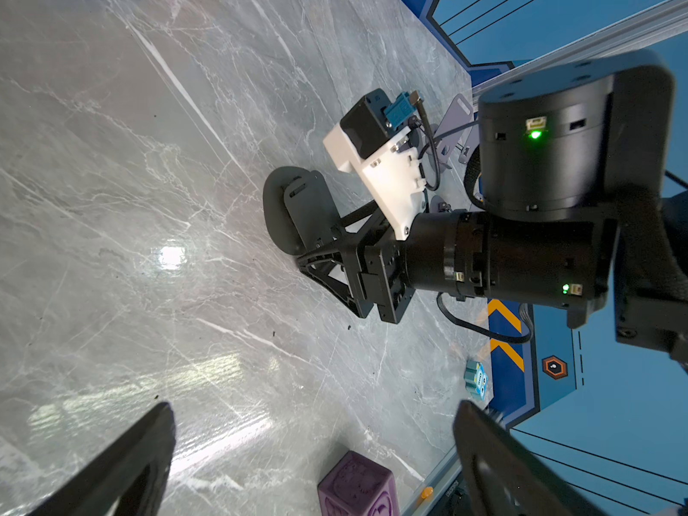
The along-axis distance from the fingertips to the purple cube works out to 8.6 cm.
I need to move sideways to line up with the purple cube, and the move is 3.8 cm to the right.
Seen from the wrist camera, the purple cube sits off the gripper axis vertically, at 22.0 cm down.
